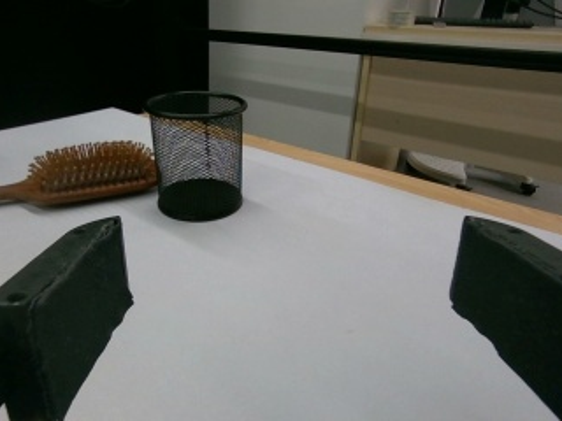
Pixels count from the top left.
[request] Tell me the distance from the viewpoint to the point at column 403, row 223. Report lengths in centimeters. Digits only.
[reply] 35.6
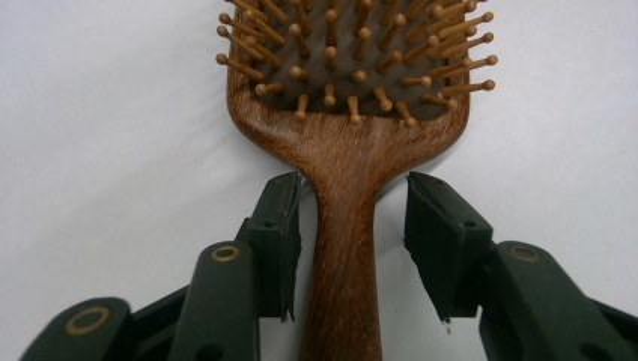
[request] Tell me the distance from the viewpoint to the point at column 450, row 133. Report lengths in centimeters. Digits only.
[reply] 9.6
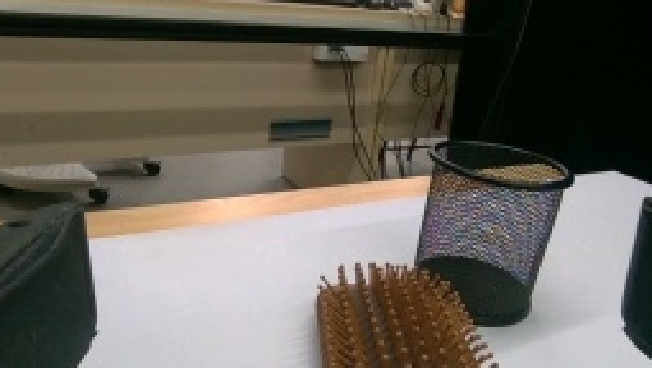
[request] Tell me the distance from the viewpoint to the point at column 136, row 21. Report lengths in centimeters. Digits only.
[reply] 104.1
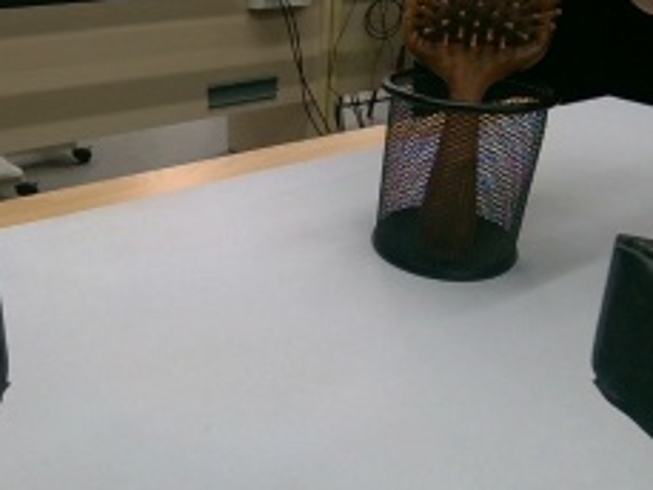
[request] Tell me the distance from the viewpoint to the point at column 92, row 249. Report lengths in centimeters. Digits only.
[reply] 35.7
